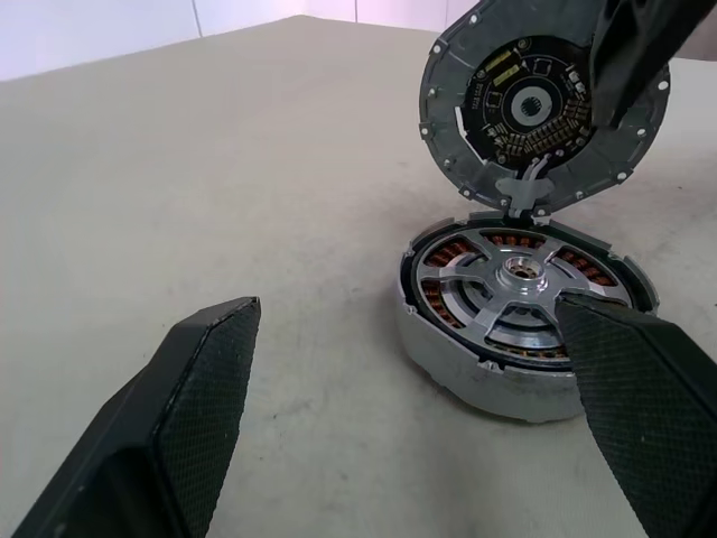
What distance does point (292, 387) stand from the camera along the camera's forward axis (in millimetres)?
161

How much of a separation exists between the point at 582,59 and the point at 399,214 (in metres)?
0.122

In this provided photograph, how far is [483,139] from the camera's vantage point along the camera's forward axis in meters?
0.178

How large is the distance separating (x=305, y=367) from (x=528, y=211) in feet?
0.361

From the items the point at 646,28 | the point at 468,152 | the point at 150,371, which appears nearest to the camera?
the point at 150,371

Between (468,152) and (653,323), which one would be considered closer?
(653,323)

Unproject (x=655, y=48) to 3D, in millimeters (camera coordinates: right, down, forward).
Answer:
(71, -55, 105)

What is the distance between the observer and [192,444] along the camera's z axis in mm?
65

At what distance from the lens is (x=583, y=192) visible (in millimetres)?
173

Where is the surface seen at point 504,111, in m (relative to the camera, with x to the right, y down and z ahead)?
(0.056, -0.063, 0.171)

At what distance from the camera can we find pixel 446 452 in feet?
0.450

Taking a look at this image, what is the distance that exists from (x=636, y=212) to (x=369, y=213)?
0.150 m

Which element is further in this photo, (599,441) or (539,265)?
(539,265)

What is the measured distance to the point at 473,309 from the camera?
152 mm

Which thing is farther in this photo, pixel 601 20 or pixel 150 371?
pixel 601 20

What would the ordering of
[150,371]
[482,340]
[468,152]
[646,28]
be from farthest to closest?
[468,152]
[482,340]
[646,28]
[150,371]

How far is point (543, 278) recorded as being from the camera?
0.515 feet

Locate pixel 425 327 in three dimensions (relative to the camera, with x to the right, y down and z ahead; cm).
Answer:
(2.1, 1.8, 14.8)

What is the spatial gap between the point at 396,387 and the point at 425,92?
0.378 feet

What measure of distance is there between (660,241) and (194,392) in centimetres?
23.9

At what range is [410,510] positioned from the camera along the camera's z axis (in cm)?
12.4

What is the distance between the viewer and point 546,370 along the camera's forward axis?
130mm

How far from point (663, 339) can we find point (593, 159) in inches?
4.56
